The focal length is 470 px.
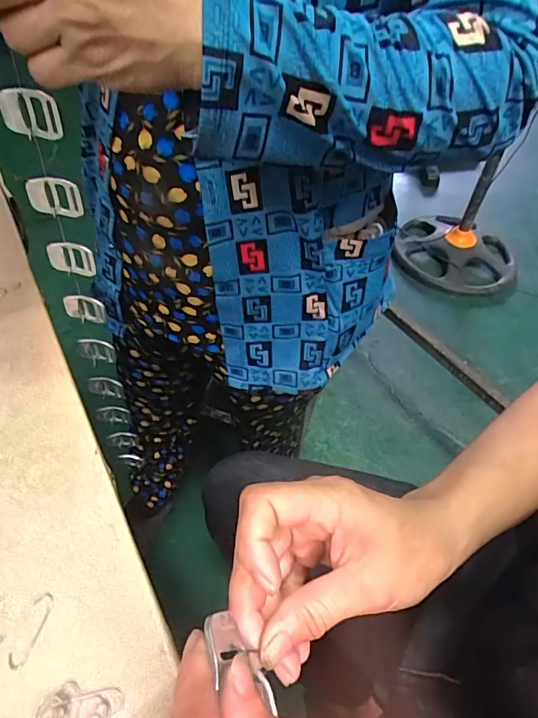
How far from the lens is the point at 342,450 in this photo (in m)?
1.37

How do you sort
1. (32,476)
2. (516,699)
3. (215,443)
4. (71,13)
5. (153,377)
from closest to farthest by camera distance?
(71,13), (516,699), (32,476), (153,377), (215,443)

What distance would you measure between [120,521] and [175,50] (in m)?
0.29

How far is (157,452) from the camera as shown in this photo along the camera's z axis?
37.54 inches

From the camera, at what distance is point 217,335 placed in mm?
530

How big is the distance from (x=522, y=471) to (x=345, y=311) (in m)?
0.27

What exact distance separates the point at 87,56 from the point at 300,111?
0.12 meters

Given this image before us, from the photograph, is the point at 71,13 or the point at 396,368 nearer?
the point at 71,13

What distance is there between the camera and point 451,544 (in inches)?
9.15

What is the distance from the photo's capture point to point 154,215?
42.5 cm

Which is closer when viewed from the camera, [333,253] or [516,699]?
[516,699]

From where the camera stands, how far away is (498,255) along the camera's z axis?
7.027 feet

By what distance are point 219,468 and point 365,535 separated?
0.39 metres

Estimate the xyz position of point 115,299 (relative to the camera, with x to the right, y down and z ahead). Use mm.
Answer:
(-181, -70, 556)

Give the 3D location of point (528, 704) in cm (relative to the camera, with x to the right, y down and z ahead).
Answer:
(13.5, 17.9, 24.5)

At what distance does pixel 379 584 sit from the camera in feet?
0.68

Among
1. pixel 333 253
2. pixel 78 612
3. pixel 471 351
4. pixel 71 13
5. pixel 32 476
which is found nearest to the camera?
pixel 71 13

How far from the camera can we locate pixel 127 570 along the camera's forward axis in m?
0.31

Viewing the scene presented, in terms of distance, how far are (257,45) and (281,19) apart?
24 millimetres

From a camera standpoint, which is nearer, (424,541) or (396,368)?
(424,541)

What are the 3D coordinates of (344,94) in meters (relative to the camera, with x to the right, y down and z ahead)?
(0.044, -0.153, 0.274)

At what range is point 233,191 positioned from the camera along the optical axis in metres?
0.40

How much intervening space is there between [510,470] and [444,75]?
0.23 metres
